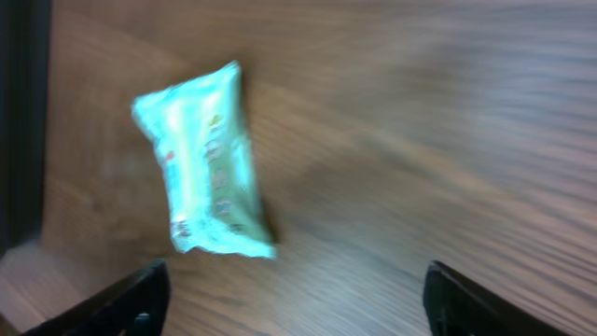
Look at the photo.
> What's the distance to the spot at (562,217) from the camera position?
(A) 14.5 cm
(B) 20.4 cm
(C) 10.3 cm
A
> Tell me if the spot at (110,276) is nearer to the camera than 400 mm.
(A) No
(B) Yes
B
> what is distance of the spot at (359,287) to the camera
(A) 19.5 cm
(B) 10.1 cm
A
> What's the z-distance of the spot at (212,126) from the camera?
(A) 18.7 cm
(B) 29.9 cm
A
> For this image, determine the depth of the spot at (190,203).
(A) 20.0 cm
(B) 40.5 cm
A
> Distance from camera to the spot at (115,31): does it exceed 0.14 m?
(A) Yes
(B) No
A
